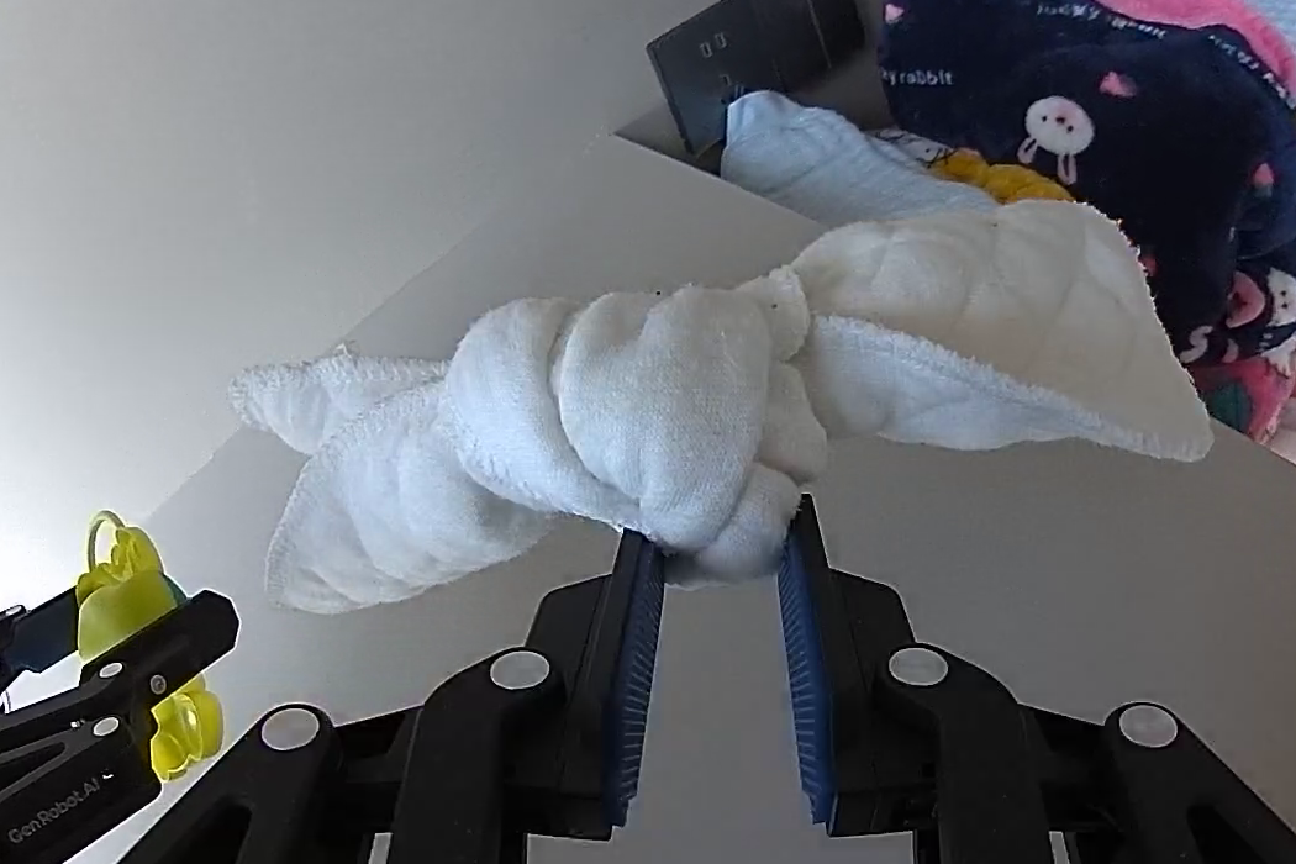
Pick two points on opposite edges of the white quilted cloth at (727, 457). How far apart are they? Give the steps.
Real size ≈ 4.2 cm
Opposite edges: (689, 287), (754, 573)
Size in the image = √((754 - 689)² + (573 - 287)²) = 293 px
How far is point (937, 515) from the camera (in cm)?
22.6
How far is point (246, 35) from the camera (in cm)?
29.5
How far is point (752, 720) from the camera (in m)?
0.200
